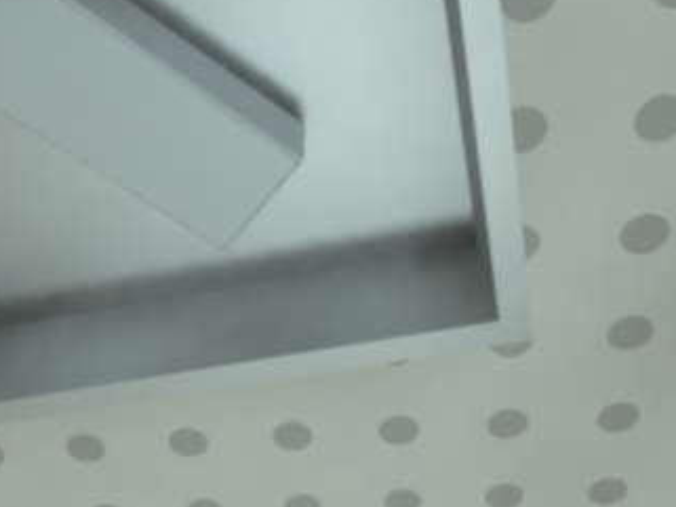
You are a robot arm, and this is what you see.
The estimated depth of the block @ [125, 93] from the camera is 182 millimeters.
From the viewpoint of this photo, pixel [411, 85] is 205 millimeters away.
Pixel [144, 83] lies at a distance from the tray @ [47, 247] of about 71 millimeters.
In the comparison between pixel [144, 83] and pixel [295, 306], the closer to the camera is pixel [144, 83].
